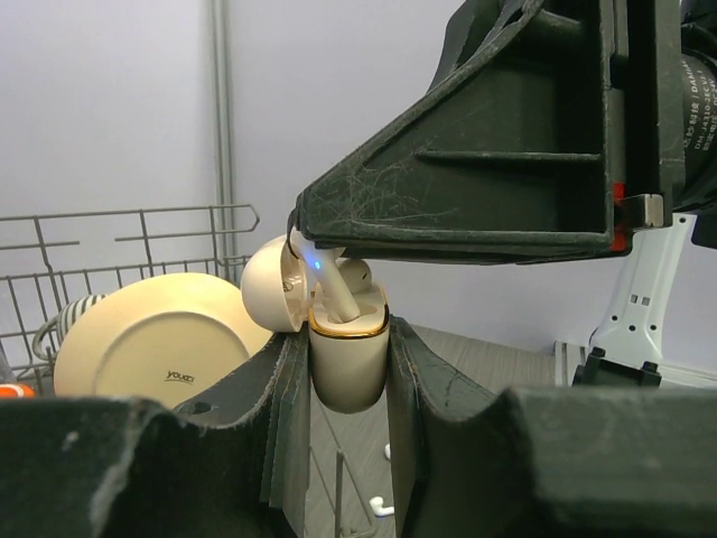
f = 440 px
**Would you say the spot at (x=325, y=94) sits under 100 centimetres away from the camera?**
Yes.

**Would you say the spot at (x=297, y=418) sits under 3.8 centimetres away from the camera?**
No.

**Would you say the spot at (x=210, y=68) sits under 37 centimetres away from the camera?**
No.

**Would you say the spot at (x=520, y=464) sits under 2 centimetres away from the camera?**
No.

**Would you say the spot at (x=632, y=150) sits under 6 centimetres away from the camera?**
No.

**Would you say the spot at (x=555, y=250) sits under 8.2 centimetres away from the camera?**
No.

